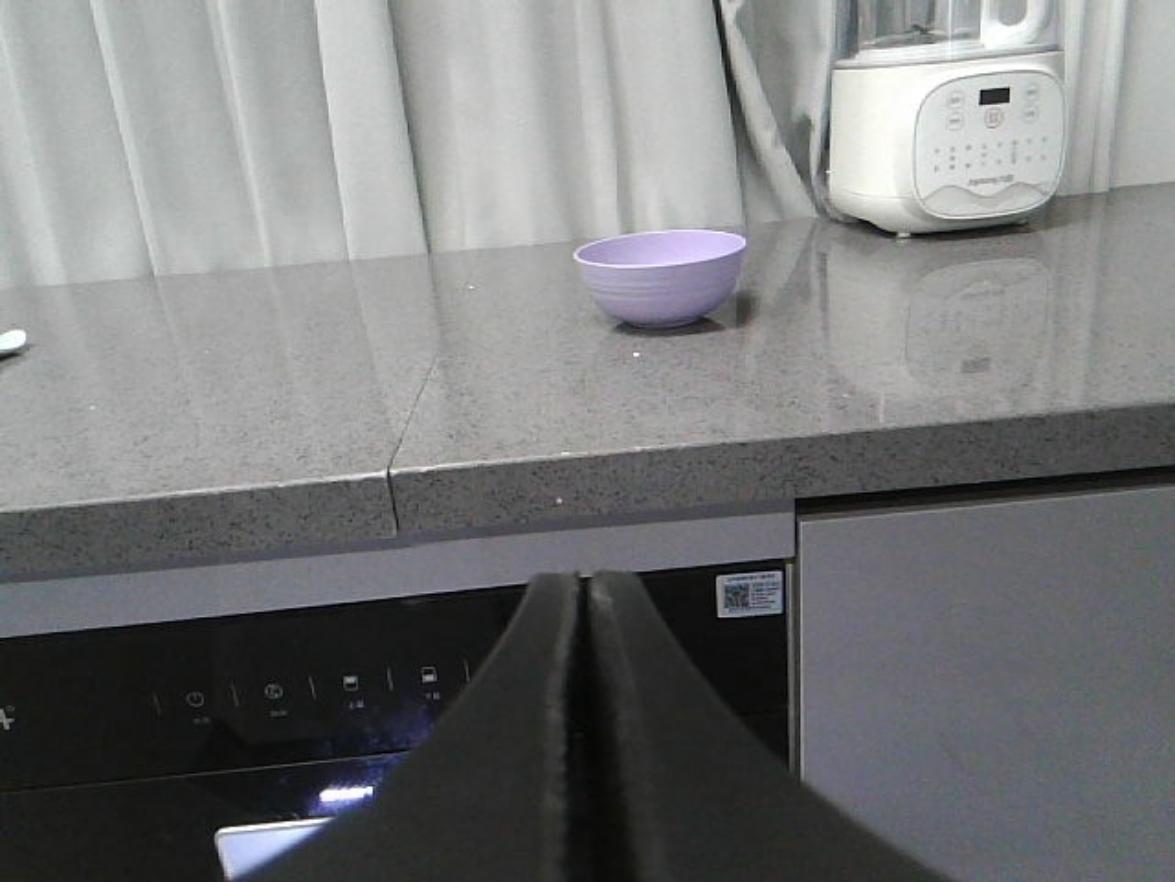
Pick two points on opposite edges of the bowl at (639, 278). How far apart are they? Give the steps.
True size ~ 11.6 cm
Edges: (582, 278), (737, 278)
Size in pixels = 737 - 582 = 155 px
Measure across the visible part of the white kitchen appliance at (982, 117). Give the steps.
True size ~ 22.7 cm
Edges: (830, 117), (1065, 117)
Size in pixels = 1065 - 830 = 235 px
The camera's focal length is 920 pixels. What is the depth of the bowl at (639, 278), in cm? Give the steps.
Distance from the camera = focal length * true size / size in pixels = 920 * 11.6 / 155 = 68.9 cm
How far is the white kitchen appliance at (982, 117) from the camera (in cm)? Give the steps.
Distance from the camera = focal length * true size / size in pixels = 920 * 22.7 / 235 = 88.9 cm
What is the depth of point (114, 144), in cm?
106.7
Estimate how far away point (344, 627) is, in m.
0.557
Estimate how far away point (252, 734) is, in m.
0.583
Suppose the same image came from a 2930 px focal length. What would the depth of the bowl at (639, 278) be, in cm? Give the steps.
Distance from the camera = focal length * true size / size in pixels = 2930 * 11.6 / 155 = 219.3 cm
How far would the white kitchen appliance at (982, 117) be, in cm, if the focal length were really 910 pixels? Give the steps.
Distance from the camera = focal length * true size / size in pixels = 910 * 22.7 / 235 = 87.9 cm
